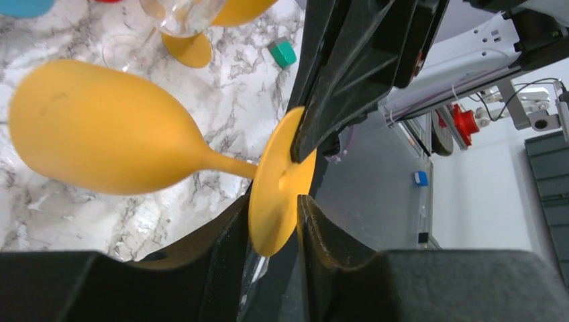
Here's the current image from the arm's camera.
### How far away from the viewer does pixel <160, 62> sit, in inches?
14.7 inches

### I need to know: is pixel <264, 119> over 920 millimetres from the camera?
no

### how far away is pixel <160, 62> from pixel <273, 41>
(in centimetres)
22.8 centimetres

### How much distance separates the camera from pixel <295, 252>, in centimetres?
45.0 centimetres

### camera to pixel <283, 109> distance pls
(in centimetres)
52.5 centimetres

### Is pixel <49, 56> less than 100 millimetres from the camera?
no

